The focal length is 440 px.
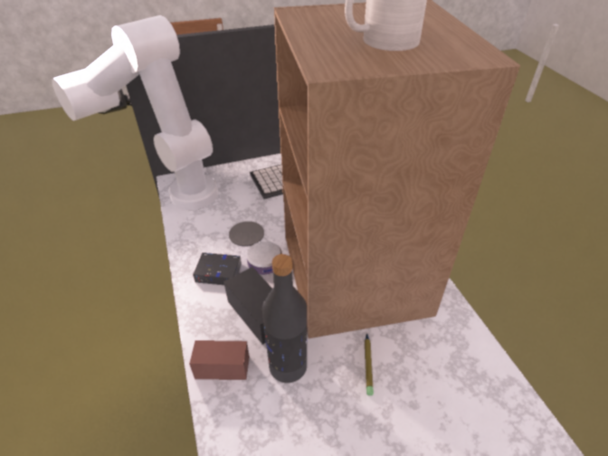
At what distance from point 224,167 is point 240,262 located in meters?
0.423

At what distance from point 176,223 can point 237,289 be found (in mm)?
355

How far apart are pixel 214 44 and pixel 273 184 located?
399 millimetres

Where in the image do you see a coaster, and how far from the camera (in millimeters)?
(246, 233), 1133 millimeters

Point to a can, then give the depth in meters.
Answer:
(262, 256), 1.031 meters

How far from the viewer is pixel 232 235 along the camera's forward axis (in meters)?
1.128

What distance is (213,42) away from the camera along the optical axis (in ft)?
3.690

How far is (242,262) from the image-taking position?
3.490 feet

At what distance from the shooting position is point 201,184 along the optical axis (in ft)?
3.935

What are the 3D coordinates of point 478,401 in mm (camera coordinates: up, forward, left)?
(-322, 803, -323)

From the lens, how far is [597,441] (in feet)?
5.378

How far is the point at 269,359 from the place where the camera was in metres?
0.812

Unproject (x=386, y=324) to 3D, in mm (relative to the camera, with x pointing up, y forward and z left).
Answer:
(-206, 926, -176)

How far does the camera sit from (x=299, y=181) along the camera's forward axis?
990mm

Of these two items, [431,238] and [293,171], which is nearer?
[431,238]

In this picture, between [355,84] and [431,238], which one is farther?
[431,238]

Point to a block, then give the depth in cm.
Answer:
(220, 360), 80.7 cm

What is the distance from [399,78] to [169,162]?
0.736 m

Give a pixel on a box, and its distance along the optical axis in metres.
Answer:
(249, 299), 0.895 metres

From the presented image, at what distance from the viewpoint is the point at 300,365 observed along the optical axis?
81.0 centimetres

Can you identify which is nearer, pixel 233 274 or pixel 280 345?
pixel 280 345
